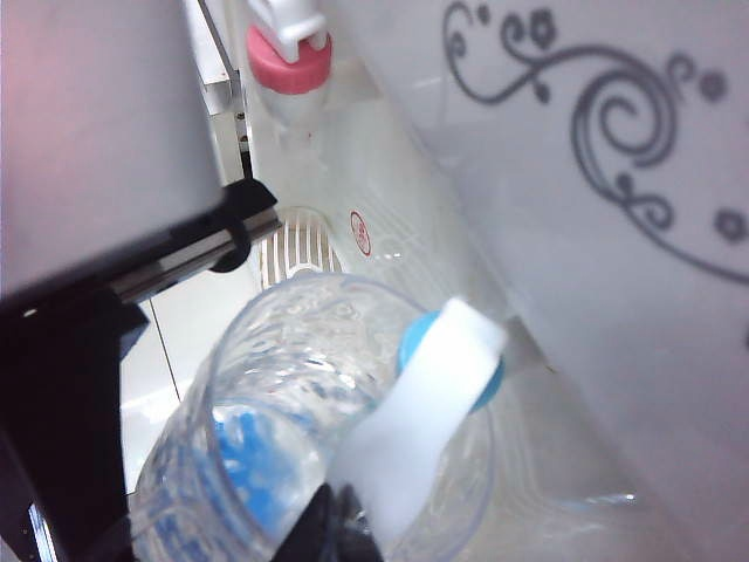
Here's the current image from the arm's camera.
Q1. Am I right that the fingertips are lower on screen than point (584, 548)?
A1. no

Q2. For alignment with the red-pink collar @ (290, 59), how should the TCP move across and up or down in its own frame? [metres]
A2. left by 0.019 and up by 0.056

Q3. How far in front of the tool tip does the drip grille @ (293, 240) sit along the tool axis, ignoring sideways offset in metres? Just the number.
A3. 0.253

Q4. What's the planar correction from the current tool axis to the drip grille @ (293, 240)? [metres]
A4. left by 0.055 and down by 0.082

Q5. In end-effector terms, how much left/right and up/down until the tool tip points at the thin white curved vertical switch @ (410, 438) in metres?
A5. right by 0.014 and up by 0.009

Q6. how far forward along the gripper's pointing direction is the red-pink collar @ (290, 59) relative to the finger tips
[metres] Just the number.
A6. 0.099

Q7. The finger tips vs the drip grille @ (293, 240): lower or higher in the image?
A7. lower

